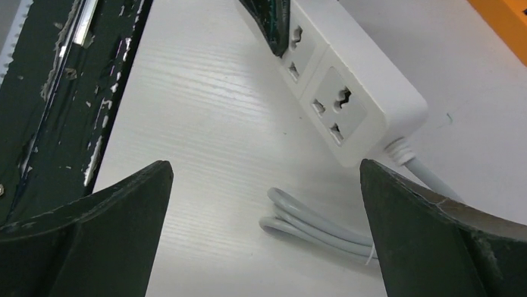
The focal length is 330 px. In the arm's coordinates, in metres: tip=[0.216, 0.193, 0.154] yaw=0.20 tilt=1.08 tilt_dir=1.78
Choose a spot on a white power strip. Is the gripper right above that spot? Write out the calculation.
White power strip: pixel (362, 102)
Going straight down, the gripper lands at: (268, 178)
Offset right in the picture ≈ 0.049 m
Offset up in the picture ≈ 0.031 m
Picture right, in the arm's axes = (cos(yaw), sin(yaw)) = (cos(0.20), sin(0.20)) = (0.980, 0.199)
Picture up, in the arm's axes = (-sin(yaw), cos(yaw)) = (-0.199, 0.980)
Move = offset right × picture right + offset up × picture up = 0.049 × (0.980, 0.199) + 0.031 × (-0.199, 0.980) = (0.042, 0.040) m
Goal = tip + move = (0.216, 0.193) + (0.042, 0.040) = (0.258, 0.233) m
Length of the move = √(0.042² + 0.040²) = 0.058 m
Lined up (within 0.02 m)? 0.058 ≥ 0.02, so no
